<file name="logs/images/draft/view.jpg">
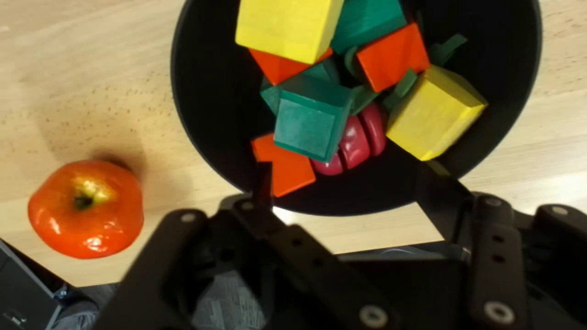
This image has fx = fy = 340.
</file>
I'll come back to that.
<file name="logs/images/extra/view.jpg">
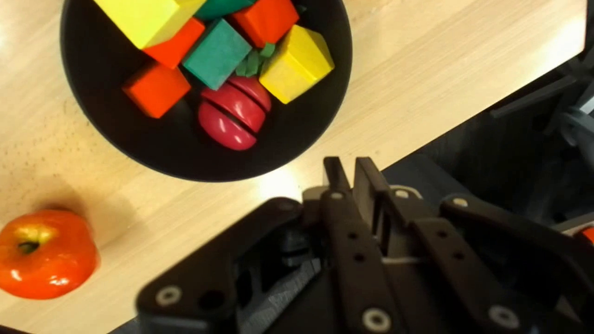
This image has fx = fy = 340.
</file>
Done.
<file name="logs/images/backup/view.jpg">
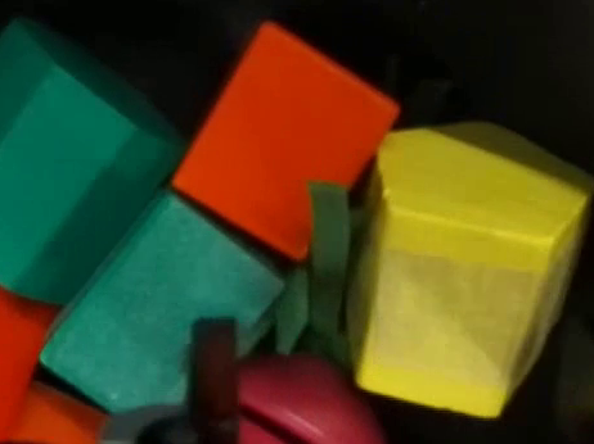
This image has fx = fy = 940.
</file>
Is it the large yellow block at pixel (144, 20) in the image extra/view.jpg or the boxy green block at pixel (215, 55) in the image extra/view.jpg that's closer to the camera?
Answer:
The large yellow block.
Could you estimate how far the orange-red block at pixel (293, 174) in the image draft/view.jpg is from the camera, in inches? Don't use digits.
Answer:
Eight inches.
